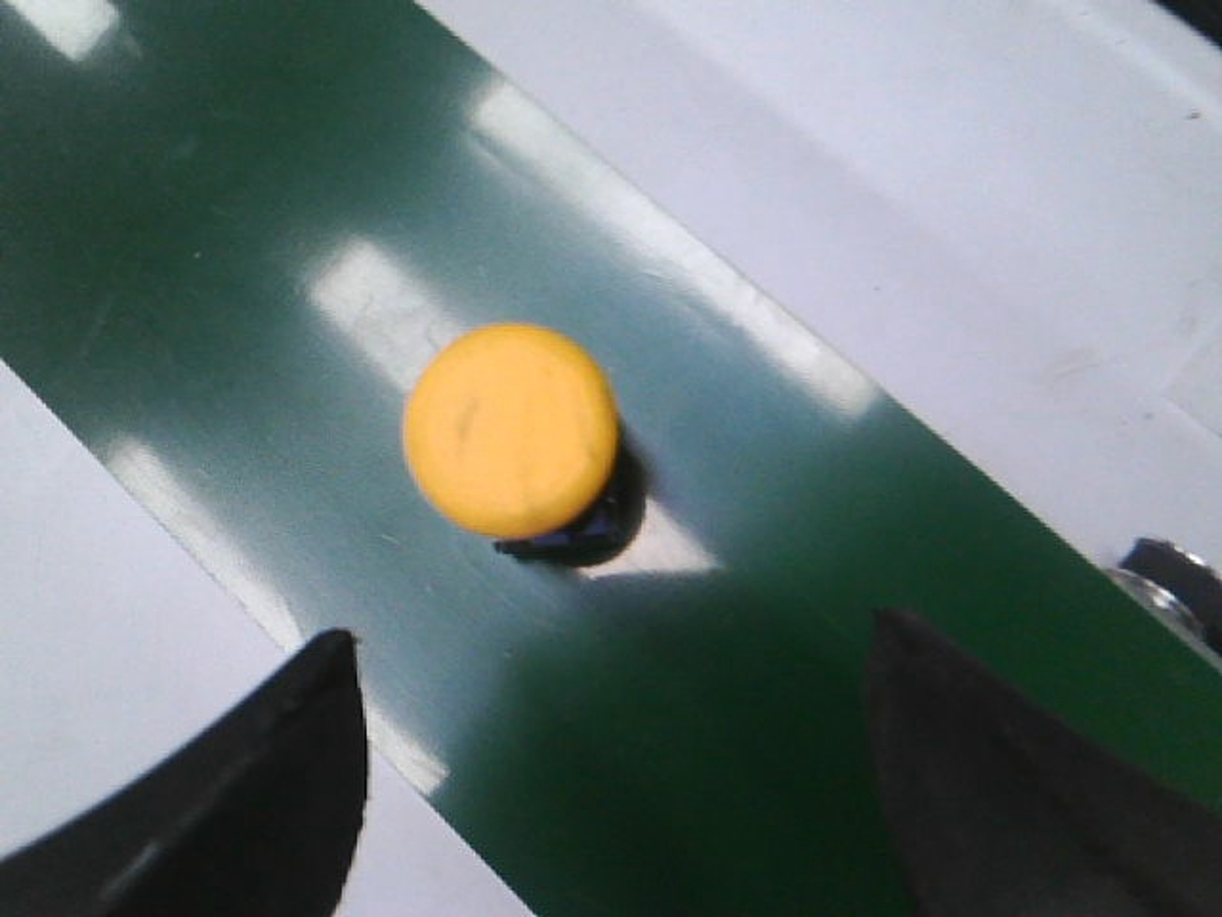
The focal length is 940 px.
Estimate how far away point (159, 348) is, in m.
0.24
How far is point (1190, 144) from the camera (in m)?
0.31
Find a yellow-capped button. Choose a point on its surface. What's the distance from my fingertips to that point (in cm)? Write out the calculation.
Where the fingertips would meet: at (628, 695), depth ≈ 11.7 cm
Yellow-capped button: at (510, 421), depth ≈ 12.7 cm
Ahead = object depth - fingertip depth = 12.7 - 11.7 = 1.0 cm
Right of the fingertips ≈ -1.6 cm
Down from the fingertips ≈ -3.4 cm
Total distance = sqrt(ahead^2 + right^2 + down^2) = sqrt(1.0^2 + (-1.6)^2 + (-3.4)^2) = 3.9 cm
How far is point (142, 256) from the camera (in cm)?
25.0
